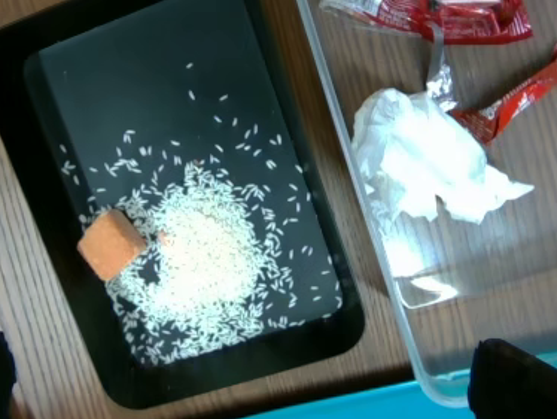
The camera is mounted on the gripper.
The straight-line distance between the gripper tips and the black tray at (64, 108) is 292 millimeters.
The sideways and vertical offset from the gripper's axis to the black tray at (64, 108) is 127 millimeters left and 29 millimeters down.
